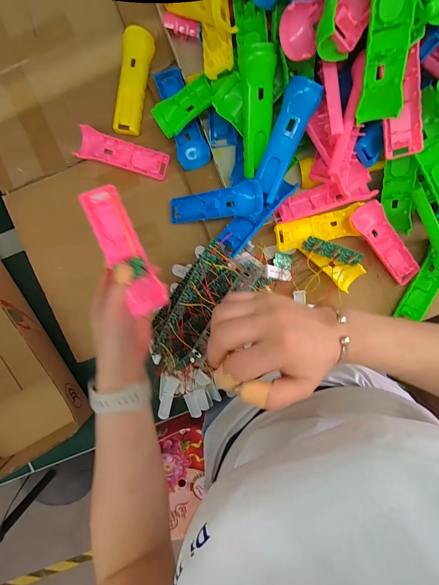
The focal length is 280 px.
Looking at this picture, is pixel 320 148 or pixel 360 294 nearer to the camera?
pixel 320 148

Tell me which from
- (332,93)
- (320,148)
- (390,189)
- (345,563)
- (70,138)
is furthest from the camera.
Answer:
(70,138)

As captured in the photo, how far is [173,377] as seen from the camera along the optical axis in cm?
49.7

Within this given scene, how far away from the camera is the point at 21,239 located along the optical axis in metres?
0.484

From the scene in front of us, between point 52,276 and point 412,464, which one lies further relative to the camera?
point 52,276

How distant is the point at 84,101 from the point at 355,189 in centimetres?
48.2

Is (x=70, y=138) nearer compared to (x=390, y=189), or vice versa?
(x=390, y=189)

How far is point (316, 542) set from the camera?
152mm

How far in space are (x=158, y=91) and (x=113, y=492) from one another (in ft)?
1.808

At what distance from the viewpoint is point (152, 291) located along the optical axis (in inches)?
13.06

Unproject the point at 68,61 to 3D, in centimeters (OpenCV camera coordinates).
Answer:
(-25.6, -39.1, 46.6)

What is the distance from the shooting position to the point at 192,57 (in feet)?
1.445

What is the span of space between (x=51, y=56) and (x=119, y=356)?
521 mm

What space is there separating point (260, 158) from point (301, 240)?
0.139 m

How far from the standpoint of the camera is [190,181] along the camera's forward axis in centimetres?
47.3

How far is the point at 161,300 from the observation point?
1.094 feet

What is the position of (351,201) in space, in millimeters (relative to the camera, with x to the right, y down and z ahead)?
(199, -138, 415)

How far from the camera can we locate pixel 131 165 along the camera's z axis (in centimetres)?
46.0

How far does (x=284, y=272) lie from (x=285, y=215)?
9.3cm

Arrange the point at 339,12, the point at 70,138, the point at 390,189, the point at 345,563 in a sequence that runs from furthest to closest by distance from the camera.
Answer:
1. the point at 70,138
2. the point at 390,189
3. the point at 339,12
4. the point at 345,563

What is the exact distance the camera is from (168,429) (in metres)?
0.772

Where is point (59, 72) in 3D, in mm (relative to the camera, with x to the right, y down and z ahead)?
(-270, -372, 466)

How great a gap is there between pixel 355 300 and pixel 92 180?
50.9 cm
